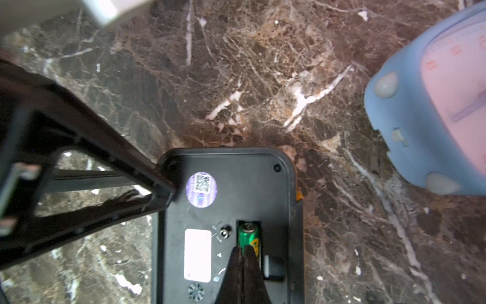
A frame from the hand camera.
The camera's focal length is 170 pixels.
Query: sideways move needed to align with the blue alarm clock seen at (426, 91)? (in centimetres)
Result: Around 9.2 cm right.
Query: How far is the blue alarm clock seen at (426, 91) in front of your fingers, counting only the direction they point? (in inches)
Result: The blue alarm clock seen at (426, 91): 1.1 in.
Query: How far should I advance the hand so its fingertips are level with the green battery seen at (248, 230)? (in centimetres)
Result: Around 1.6 cm to go.
